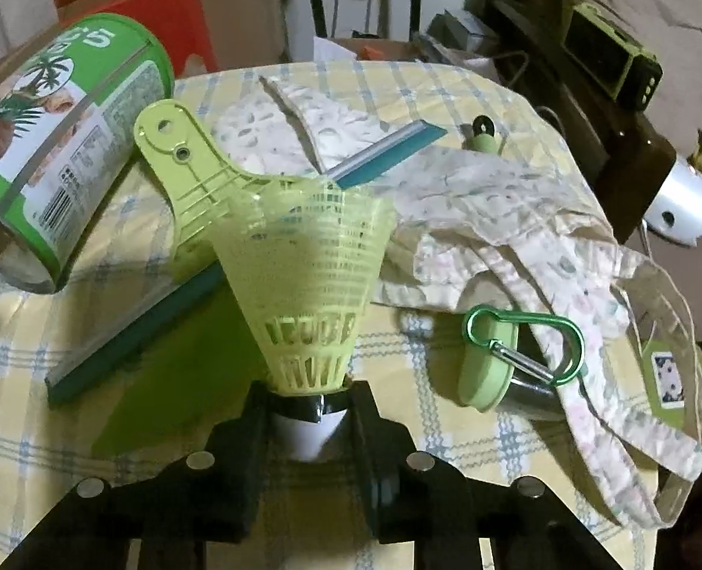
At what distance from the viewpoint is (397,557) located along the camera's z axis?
9.8 centimetres

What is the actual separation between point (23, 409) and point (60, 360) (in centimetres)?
3.3

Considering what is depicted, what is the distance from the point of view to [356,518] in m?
0.11

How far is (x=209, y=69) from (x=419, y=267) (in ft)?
1.83

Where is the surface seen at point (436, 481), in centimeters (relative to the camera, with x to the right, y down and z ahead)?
(2.0, 4.4, 7.3)

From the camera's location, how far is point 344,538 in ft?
0.33

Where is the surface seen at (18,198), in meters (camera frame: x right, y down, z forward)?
(-0.128, -0.036, 0.096)

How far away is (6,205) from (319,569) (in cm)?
17.6

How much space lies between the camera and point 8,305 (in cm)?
14.1

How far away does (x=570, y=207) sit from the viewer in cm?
12.9

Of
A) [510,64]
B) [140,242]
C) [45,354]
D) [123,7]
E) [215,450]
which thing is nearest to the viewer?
[215,450]

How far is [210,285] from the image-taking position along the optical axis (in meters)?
0.14

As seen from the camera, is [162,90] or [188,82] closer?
[162,90]

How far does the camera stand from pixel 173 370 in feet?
0.42

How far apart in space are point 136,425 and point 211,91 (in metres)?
0.25

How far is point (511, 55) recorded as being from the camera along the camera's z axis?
58.2 centimetres

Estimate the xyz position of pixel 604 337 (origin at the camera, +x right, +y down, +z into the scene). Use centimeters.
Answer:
(9.8, 1.9, 11.5)

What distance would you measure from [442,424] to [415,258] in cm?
6.1

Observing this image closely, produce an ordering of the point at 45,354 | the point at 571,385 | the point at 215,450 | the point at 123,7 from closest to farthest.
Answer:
the point at 215,450
the point at 571,385
the point at 45,354
the point at 123,7

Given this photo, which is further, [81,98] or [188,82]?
[188,82]

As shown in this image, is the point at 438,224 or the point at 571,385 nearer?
the point at 571,385

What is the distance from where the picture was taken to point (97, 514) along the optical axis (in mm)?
48

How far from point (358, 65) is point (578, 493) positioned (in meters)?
0.32
